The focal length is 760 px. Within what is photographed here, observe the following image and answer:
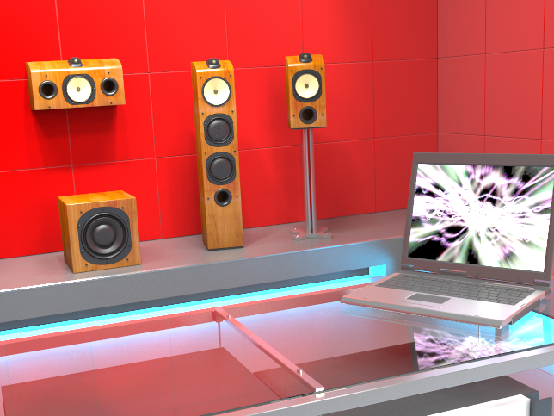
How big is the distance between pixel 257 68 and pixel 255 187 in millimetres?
737

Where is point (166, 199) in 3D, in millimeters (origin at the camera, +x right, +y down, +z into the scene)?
(-677, -52, 4650)

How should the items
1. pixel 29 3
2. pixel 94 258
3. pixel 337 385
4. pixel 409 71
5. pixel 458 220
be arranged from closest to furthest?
1. pixel 337 385
2. pixel 458 220
3. pixel 94 258
4. pixel 29 3
5. pixel 409 71

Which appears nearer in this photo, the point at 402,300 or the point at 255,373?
the point at 255,373

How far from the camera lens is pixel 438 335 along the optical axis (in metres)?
1.39

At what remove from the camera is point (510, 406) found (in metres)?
1.37

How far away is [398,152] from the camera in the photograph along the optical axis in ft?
17.2

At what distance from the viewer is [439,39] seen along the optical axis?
524 cm

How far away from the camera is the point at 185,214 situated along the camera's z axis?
4.71 meters

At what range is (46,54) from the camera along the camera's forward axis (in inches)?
168

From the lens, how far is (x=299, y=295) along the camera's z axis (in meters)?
1.68

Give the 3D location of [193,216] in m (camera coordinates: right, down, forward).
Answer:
(-0.52, 0.05, 4.73)

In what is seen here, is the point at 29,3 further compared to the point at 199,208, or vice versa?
the point at 199,208

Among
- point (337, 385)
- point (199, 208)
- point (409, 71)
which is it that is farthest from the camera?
point (409, 71)

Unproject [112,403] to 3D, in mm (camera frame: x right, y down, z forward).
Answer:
(-250, 297, 1136)

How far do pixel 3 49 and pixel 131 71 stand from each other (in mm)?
721

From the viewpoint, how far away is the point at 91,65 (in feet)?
13.7

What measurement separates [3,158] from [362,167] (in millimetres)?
2303

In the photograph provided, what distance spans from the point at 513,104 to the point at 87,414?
158 inches

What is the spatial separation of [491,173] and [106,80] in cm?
293

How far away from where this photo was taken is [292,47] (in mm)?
4846

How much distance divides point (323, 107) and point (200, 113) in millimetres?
704
